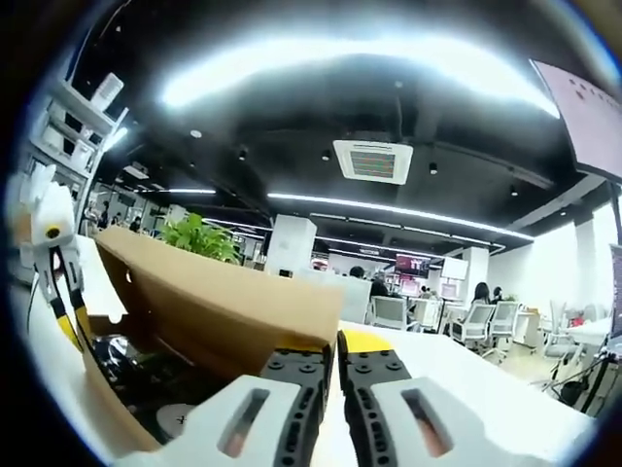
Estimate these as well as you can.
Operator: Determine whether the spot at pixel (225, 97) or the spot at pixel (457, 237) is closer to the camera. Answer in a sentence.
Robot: Between the spot at pixel (457, 237) and the spot at pixel (225, 97), the nearer to the camera turns out to be the spot at pixel (225, 97).
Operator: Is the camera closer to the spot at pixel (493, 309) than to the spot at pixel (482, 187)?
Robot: Yes.
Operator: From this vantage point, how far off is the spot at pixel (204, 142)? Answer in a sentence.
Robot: Measured from the camera, the spot at pixel (204, 142) is 2.78 m away.
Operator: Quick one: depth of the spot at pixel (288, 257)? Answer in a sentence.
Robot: Relative to the camera, the spot at pixel (288, 257) sits at a depth of 5.16 m.
